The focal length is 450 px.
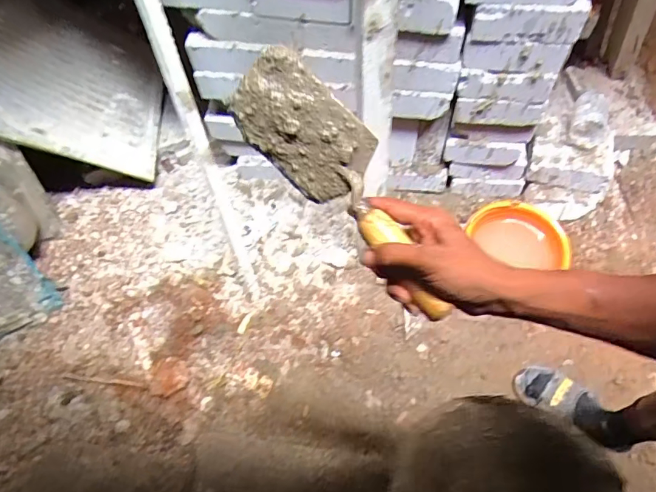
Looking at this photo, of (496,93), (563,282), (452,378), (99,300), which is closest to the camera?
(563,282)

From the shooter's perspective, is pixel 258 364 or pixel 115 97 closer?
pixel 258 364

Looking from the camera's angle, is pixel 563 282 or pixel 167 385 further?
pixel 167 385

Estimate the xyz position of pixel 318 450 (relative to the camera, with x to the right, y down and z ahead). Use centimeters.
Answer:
(-2.1, 48.6, 107.1)

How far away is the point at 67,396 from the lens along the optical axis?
1.17 m

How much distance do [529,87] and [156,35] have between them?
780 mm

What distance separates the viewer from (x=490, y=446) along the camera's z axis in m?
0.60

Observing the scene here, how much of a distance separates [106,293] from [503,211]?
1112 mm

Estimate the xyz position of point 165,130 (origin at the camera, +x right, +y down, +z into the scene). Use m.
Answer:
(-0.515, -0.367, 1.450)

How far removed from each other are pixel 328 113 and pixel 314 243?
34.89 inches

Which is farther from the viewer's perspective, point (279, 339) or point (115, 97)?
point (115, 97)

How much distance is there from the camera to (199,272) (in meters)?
1.30

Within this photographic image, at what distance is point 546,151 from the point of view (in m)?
1.23

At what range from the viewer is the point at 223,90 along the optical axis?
1.11 metres

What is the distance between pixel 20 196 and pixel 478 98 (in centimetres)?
120.2

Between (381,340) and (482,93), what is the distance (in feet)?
2.20

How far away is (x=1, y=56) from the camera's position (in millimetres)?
1145

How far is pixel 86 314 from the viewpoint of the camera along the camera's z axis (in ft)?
4.18

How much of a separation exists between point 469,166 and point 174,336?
93.0 cm

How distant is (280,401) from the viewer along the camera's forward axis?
1138 millimetres

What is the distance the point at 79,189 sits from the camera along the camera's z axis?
142.6cm

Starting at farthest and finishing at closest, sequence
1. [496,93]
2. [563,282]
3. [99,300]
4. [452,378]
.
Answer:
[99,300], [452,378], [496,93], [563,282]

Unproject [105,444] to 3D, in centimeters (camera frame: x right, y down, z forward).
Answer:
(-53.3, 47.9, 110.4)
